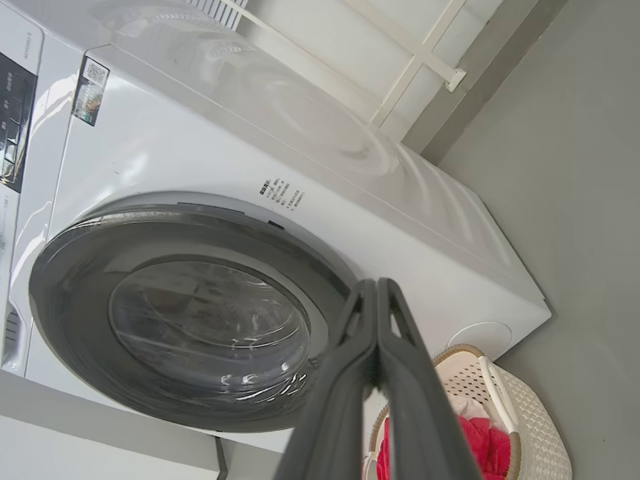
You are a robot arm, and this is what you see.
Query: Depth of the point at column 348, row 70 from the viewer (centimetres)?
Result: 132.8cm.
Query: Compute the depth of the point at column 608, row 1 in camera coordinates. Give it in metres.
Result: 0.831m.
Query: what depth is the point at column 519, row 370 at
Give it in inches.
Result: 23.1in.
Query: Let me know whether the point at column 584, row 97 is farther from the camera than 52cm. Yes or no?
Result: Yes.
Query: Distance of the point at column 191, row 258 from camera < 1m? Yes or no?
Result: Yes.
